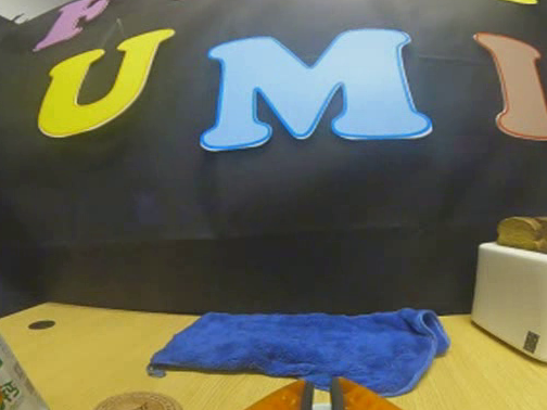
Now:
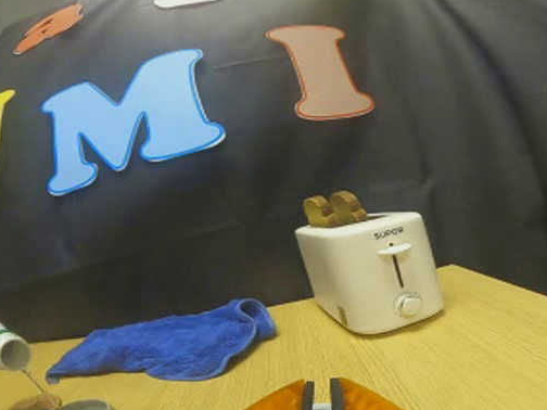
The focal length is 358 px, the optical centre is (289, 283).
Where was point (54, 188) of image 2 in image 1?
[209, 141]
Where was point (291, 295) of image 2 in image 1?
[443, 308]
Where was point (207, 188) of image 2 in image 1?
[394, 179]
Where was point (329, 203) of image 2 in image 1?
[541, 228]
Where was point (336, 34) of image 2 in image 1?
[534, 53]
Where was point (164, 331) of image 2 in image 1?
[316, 325]
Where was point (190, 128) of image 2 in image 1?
[394, 112]
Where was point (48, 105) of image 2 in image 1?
[216, 52]
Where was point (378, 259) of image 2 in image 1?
out of view
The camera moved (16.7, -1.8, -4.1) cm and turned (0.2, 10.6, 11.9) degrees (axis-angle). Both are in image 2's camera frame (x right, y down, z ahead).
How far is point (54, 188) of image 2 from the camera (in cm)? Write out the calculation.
Match in image 1: (209, 141)
Lens distortion: too large to triangulate
Depth: about 57.1 cm
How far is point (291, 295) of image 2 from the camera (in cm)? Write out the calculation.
Match in image 1: (443, 308)
Lens distortion: too large to triangulate
Depth: about 67.4 cm
